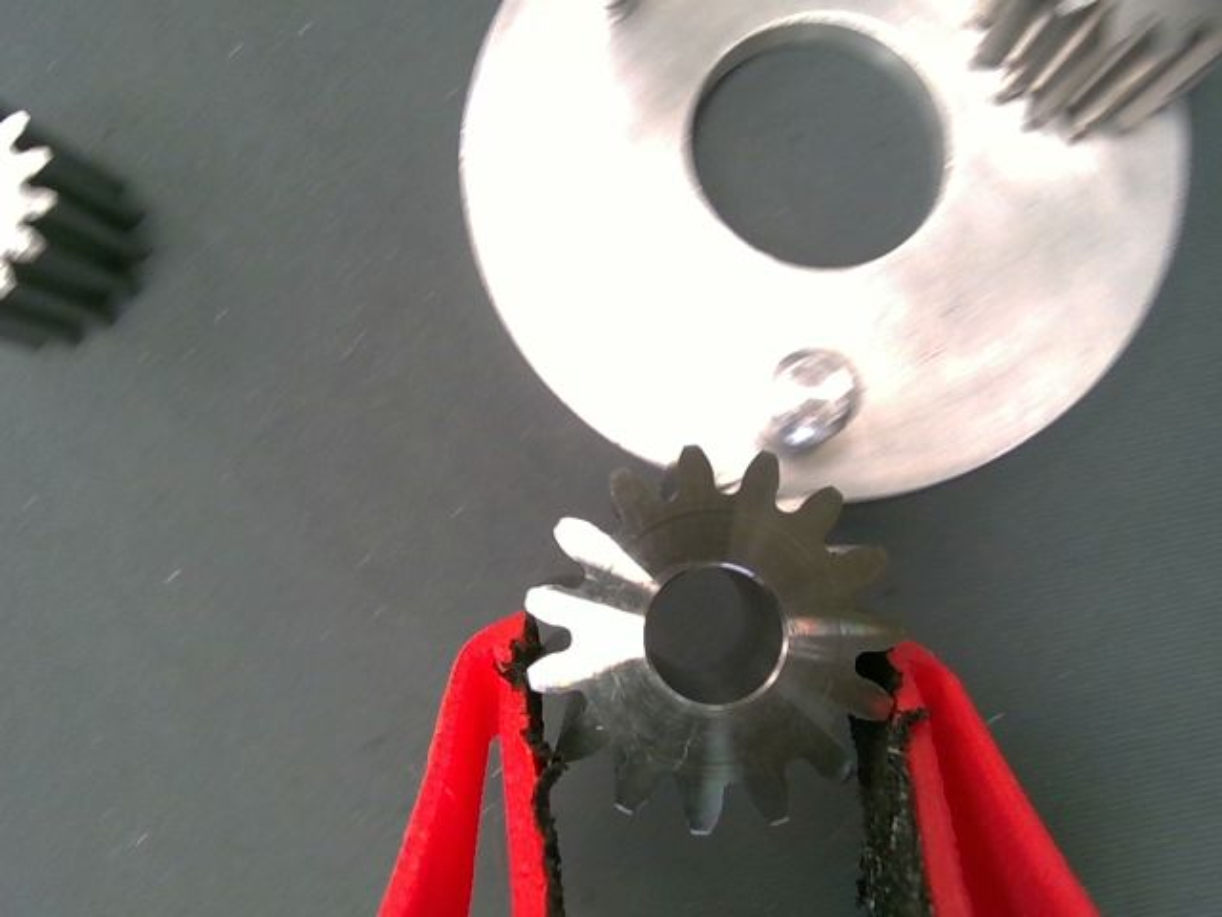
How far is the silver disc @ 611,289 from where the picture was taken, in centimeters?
Its depth is about 13.9 centimeters.
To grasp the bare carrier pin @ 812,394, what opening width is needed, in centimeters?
About 1.6 centimeters.
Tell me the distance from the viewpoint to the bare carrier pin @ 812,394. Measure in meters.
I'd say 0.135 meters.
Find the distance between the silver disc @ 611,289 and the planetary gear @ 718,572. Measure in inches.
Just about 2.9 inches.
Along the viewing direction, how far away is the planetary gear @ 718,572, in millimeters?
Somewhere near 81 millimeters.
